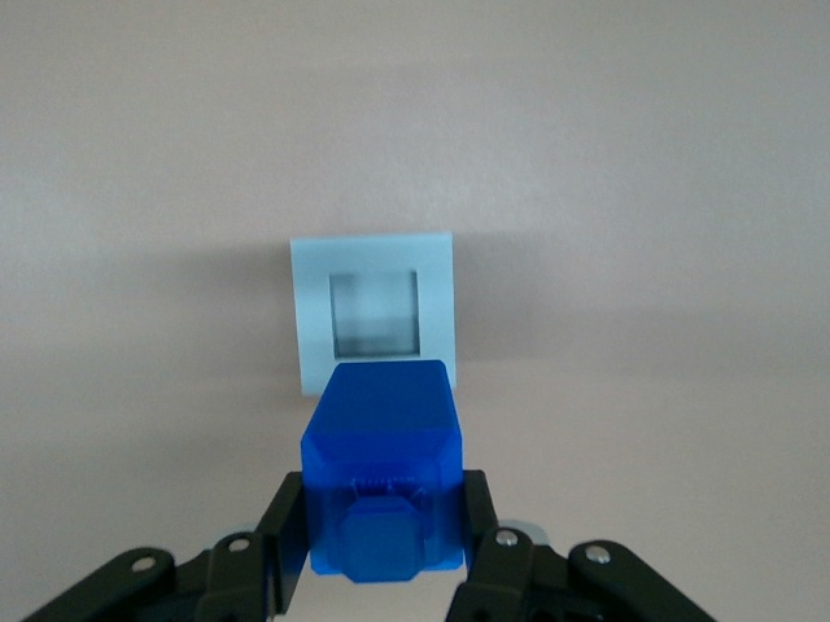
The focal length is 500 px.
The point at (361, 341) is seven centimetres above the table.
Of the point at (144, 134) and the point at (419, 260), the point at (419, 260) is higher.
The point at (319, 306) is eight centimetres above the table.
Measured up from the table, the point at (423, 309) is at eight centimetres.
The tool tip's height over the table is twenty-two centimetres.
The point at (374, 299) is seven centimetres above the table.
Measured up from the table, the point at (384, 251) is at eight centimetres.
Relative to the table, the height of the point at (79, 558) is zero centimetres.
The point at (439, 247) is eight centimetres above the table.
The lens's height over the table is thirty-six centimetres.
